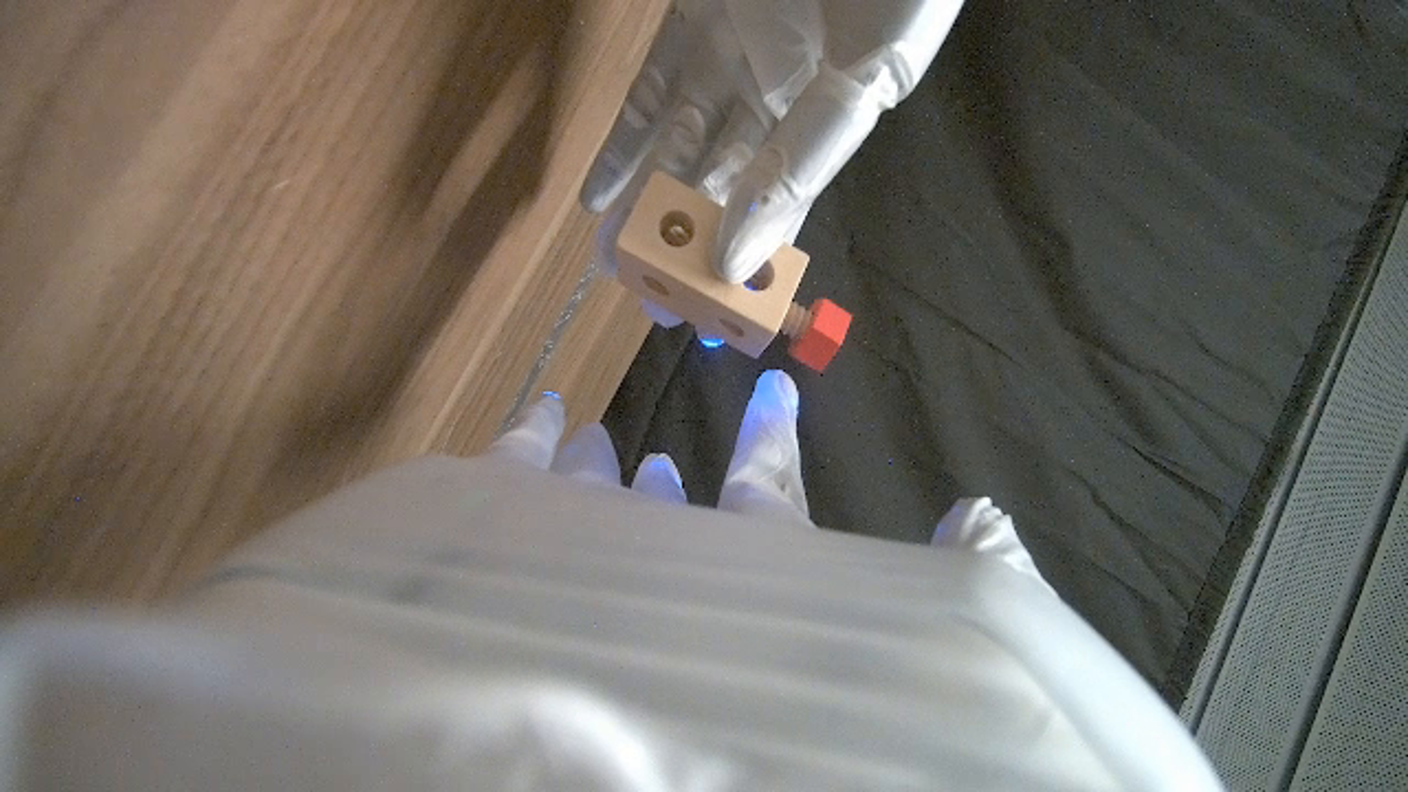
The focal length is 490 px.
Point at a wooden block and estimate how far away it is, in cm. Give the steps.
Location: (667, 238)
Edges: (628, 221), (786, 312)
Size in pixels = sqrt((786 - 628)**2 + (312 - 221)**2) = 182 px
True size ~ 6.3 cm
Depth = focal length * true size / size in pixels = 490 * 6.3 / 182 = 17.0 cm
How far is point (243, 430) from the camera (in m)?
0.174
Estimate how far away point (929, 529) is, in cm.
64.5
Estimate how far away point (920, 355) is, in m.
0.662
